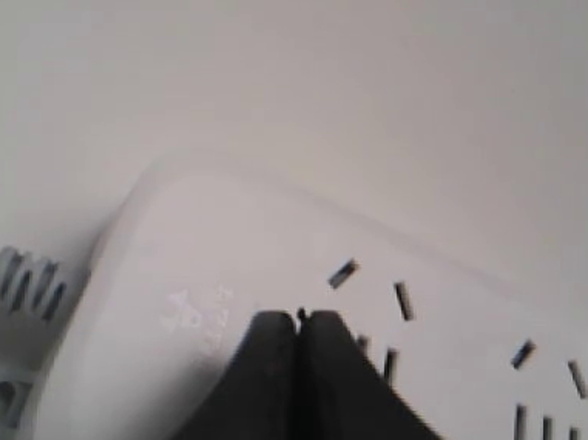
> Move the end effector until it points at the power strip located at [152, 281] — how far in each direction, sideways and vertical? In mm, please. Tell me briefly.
Translate 25 millimetres left and 12 millimetres up.
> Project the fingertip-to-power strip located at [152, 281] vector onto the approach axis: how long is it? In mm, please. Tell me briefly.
18 millimetres along the approach axis.
